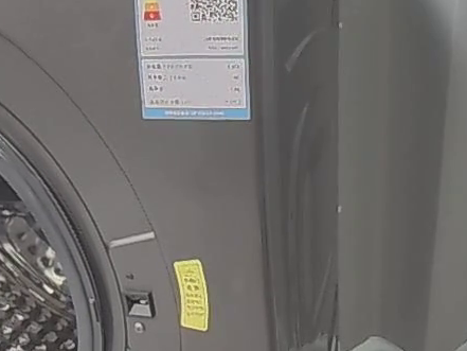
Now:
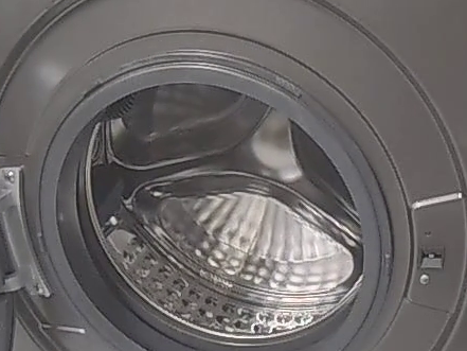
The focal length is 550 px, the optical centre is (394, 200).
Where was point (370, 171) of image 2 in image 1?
[58, 206]
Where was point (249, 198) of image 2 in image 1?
hidden
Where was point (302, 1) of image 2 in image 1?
out of view
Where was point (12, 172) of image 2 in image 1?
out of view
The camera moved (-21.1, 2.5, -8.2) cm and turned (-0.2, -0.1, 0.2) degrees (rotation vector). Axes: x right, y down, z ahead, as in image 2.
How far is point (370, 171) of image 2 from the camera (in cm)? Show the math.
Same point in image 1: (58, 206)
Lens distortion: too large to triangulate
Depth ≈ 42.3 cm
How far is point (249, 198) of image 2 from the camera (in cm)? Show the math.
Same point in image 1: hidden, so can't triangulate
Depth ≈ 75.3 cm
